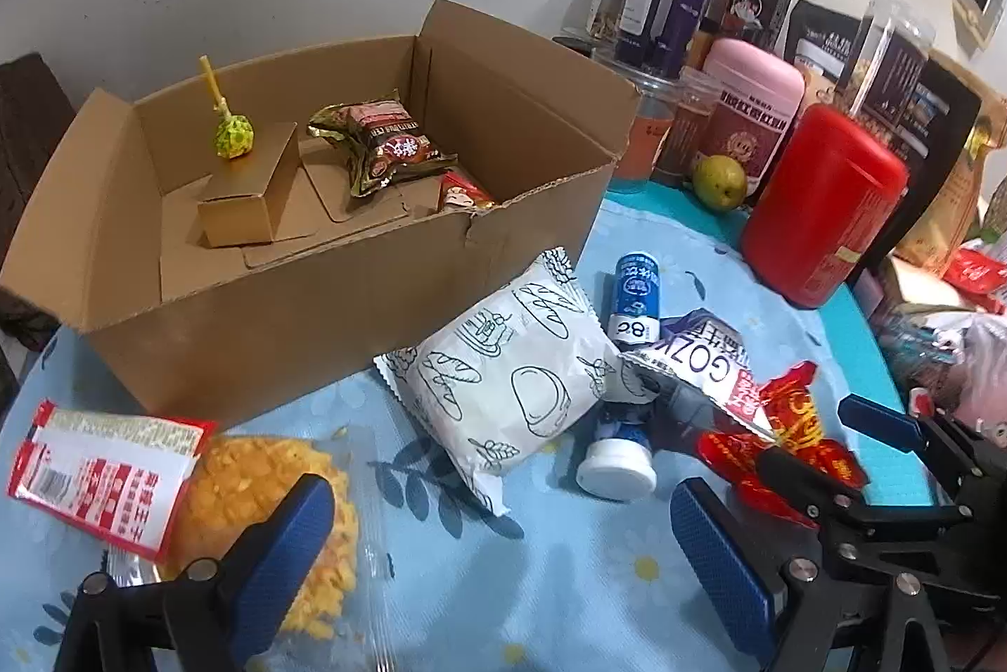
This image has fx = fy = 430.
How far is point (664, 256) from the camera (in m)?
0.289
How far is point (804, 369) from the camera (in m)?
0.200
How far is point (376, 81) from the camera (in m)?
0.297
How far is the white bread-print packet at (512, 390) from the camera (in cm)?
16.6
